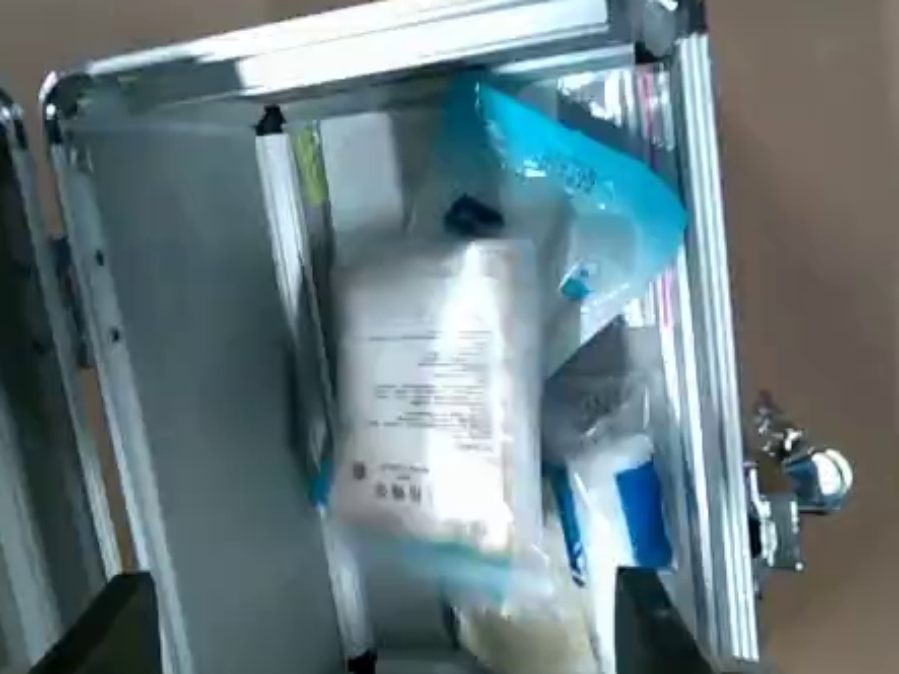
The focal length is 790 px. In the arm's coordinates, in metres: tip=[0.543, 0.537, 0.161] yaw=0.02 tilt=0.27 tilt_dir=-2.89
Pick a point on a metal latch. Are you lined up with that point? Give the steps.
Metal latch: at (814, 476)
Where the gripper would land: (492, 416)
Error right in the picture ≈ 0.086 m
Error up in the picture ≈ 0.007 m (as if seen from straight overhead; perspective puts the point's pixel below the landing spot)
Picture right, in the arm's axes = (cos(yaw), sin(yaw)) = (cos(0.02), sin(0.02)) = (1.000, 0.020)
Picture up, in the arm's axes = (-sin(yaw), cos(yaw)) = (-0.020, 1.000)
Move = error right × picture right + error up × picture up = 0.086 × (1.000, 0.020) + 0.007 × (-0.020, 1.000) = (0.086, 0.009) m
New position = tip + move = (0.543, 0.537) + (0.086, 0.009) = (0.629, 0.546) m
Distance to move = √(0.086² + 0.009²) = 0.086 m
Lined up (within 0.02 m)? 0.086 ≥ 0.02, so no
